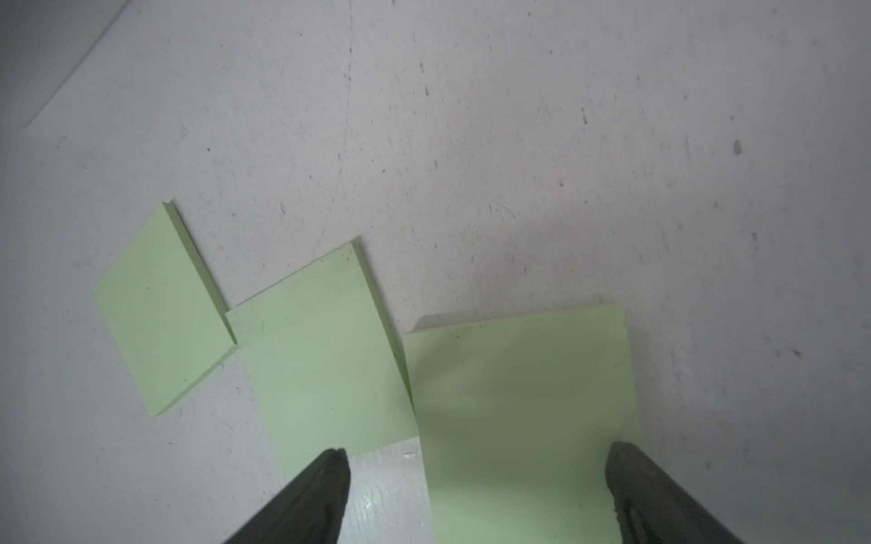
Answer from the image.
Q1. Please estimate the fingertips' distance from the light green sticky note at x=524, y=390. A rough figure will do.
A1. 3cm

